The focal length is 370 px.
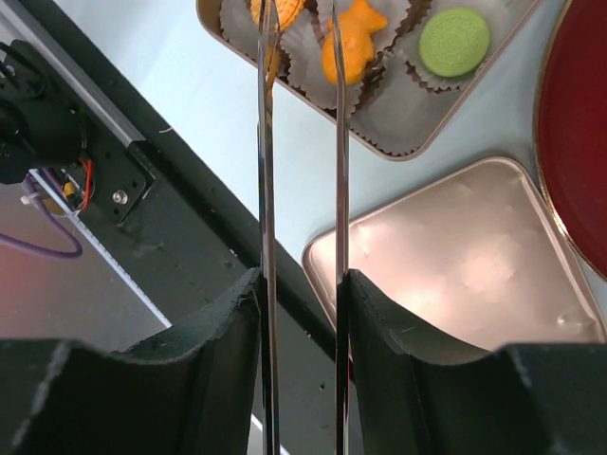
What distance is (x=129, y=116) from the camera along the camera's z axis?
0.37 metres

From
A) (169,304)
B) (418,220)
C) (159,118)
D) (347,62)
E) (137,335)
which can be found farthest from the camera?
(137,335)

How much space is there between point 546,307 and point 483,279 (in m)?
0.05

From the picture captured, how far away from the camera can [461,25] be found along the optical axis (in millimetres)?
239

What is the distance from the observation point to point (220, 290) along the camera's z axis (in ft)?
1.21

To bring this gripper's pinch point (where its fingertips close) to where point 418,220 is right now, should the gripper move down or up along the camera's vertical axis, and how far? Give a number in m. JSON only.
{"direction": "up", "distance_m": 0.024}

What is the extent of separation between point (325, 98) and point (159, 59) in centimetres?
17.2

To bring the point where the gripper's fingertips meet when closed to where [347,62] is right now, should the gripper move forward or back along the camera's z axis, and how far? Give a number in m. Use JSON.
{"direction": "forward", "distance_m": 0.100}

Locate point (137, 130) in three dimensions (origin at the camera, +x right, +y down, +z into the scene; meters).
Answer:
(-0.169, -0.100, 0.368)

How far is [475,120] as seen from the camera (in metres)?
0.26

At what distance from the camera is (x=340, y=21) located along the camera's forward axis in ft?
0.83

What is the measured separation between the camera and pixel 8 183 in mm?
306

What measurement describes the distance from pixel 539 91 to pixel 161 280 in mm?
364

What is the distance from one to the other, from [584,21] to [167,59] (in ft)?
1.02

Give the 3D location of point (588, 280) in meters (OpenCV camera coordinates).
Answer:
(0.201, 0.036, 0.263)

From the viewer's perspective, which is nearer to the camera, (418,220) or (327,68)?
(327,68)

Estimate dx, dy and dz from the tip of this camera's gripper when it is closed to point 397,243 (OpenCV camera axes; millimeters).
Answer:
(74, -6, 150)

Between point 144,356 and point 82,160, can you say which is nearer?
point 144,356

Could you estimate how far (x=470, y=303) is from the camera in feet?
0.96

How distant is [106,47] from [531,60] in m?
0.36

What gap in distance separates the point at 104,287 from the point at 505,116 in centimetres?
43.2

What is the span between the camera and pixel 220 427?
0.07 metres

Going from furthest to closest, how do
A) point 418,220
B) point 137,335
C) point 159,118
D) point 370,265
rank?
1. point 137,335
2. point 159,118
3. point 370,265
4. point 418,220

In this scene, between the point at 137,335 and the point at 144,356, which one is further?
the point at 137,335

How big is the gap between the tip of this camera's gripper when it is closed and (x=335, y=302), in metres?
0.19

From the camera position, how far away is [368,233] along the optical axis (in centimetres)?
30.5

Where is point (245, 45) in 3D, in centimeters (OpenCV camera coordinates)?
(-4.6, -13.6, 27.1)
